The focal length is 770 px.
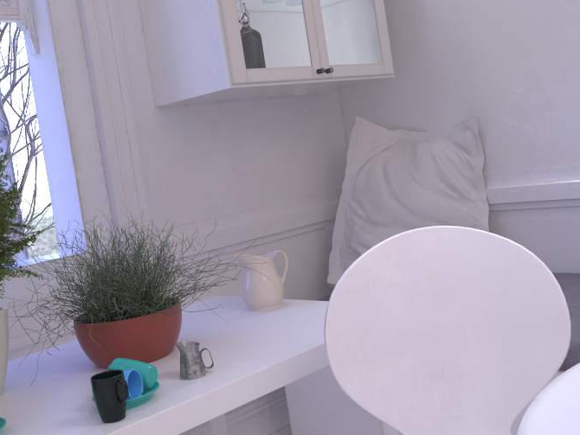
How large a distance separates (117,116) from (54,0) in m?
0.40

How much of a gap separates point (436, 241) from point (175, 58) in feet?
4.29

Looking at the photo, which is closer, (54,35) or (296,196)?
(54,35)

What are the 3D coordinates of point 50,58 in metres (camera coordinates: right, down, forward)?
(-0.75, -0.50, 2.37)

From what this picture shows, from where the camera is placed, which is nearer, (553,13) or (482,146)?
(553,13)

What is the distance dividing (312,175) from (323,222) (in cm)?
19

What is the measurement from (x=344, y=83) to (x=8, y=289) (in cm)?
136

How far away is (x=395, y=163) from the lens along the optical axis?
2.90 m

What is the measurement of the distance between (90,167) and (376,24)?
1.15 m

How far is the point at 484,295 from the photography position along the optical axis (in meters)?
1.44

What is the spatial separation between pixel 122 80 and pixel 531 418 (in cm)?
181

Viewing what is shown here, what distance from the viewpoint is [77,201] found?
7.86ft

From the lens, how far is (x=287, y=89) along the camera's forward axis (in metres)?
2.68

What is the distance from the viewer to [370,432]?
240cm

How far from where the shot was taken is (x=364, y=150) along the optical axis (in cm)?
298

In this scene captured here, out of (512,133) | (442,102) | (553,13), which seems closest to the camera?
(553,13)

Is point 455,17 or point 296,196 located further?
point 296,196

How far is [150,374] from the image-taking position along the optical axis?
141 centimetres

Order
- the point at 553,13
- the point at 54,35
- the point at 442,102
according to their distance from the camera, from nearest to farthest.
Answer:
1. the point at 54,35
2. the point at 553,13
3. the point at 442,102

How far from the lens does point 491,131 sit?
9.03 ft

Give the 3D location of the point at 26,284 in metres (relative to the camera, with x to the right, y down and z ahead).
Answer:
(-0.77, 0.20, 2.26)

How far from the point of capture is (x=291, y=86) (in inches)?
100

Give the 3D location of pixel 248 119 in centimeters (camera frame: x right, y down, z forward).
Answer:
(-15, -37, 285)
